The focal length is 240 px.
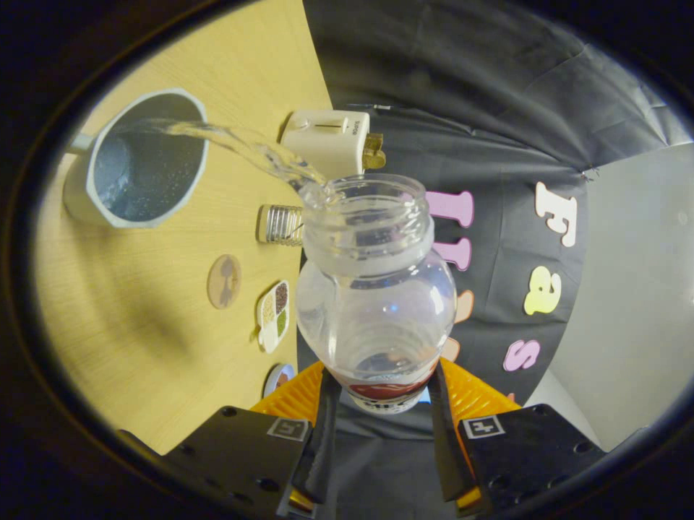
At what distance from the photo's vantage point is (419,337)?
0.238 feet

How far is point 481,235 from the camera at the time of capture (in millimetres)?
802

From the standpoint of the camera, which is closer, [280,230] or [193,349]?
[193,349]

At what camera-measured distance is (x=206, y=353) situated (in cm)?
26.2

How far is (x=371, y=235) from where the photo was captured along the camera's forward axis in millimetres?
60

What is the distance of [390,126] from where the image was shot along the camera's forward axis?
82.4cm

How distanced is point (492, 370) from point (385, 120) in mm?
1333

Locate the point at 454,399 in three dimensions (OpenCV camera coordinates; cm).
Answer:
(4.5, 7.2, 8.1)

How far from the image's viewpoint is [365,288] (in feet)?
0.23

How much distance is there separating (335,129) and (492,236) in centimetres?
74.8

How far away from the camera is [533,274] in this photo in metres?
0.78

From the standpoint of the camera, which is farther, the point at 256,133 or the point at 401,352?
the point at 256,133

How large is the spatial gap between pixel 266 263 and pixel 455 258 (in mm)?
663

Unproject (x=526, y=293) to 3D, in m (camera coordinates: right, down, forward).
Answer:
(0.751, 0.160, 0.786)

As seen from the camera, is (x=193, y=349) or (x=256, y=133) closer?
(x=193, y=349)

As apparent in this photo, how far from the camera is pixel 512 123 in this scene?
65.1cm

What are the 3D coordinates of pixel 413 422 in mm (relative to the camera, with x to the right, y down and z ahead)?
(251, 806, 766)

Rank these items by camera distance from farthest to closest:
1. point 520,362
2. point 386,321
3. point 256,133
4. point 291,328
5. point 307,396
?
point 520,362
point 291,328
point 256,133
point 307,396
point 386,321

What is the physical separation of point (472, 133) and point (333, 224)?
42.71 inches

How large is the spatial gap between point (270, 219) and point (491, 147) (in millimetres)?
973

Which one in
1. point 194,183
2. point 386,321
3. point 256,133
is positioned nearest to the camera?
point 386,321

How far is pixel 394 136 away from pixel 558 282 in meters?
1.06

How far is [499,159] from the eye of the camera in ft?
2.58
